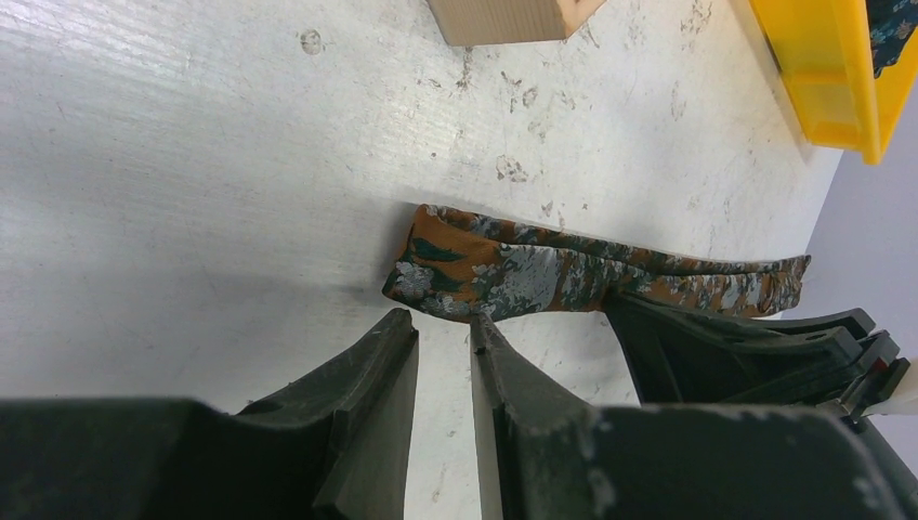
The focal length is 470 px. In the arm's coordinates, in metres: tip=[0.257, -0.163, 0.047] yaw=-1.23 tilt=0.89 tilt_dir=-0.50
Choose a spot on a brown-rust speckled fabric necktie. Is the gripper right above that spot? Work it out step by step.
Brown-rust speckled fabric necktie: at (498, 268)
Going straight down, the gripper lands at: (377, 286)
Offset right in the picture ≈ 0.044 m
Offset up in the picture ≈ 0.001 m
Picture right, in the arm's axes = (cos(yaw), sin(yaw)) = (cos(-1.23), sin(-1.23)) = (0.334, -0.942)
Picture up, in the arm's axes = (-sin(yaw), cos(yaw)) = (0.942, 0.334)
Move = offset right · picture right + offset up · picture up = 0.044 · (0.334, -0.942) + 0.001 · (0.942, 0.334) = (0.016, -0.041) m
Target = tip + move = (0.257, -0.163) + (0.016, -0.041) = (0.273, -0.204) m
Length of the move = √(0.016² + (-0.041)²) = 0.044 m
Lined up (within 0.02 m)? 0.044 ≥ 0.02, so no
